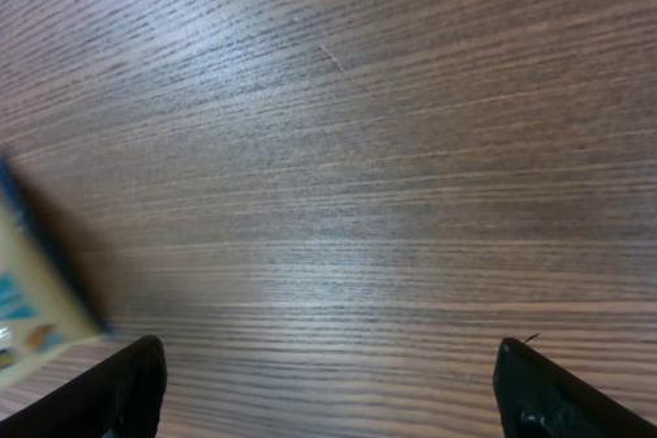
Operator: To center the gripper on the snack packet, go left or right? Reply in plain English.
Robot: In this image, the snack packet sits on the gripper's left.
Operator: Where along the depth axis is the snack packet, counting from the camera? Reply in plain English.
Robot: The scene depth at the snack packet is 25.0 cm.
